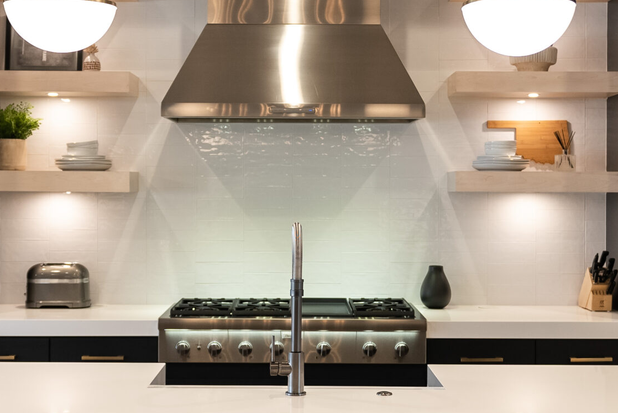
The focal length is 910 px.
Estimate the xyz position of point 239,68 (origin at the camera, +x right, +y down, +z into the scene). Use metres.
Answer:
(-0.29, -0.59, 3.82)

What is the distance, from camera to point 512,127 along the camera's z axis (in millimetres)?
4436

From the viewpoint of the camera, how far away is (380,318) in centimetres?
377

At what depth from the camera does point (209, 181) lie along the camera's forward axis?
14.6 feet

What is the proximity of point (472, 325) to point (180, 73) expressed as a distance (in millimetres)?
1631

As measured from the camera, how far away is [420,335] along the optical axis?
3756 millimetres

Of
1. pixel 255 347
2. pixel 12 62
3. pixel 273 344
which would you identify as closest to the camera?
pixel 273 344

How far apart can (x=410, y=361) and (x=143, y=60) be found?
1.94 metres

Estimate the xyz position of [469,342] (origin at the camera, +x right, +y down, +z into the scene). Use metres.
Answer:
(0.68, 0.58, 3.86)

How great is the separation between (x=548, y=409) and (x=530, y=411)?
0.17ft

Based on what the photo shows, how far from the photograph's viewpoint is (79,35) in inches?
88.5

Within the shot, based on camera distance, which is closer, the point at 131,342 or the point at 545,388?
the point at 545,388

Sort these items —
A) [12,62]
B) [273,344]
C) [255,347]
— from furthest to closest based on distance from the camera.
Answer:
[12,62]
[255,347]
[273,344]

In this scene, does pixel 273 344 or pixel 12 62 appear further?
pixel 12 62

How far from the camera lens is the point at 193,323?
3757mm

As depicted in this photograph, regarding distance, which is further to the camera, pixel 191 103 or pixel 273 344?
pixel 191 103

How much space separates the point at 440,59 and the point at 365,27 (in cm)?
63

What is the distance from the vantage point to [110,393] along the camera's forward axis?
2310 mm

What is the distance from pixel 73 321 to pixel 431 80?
2034 millimetres

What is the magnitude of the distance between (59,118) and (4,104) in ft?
0.93

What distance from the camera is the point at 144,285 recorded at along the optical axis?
4441mm

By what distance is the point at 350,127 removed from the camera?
444 centimetres

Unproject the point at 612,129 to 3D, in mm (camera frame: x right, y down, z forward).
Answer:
(1459, -371, 4386)
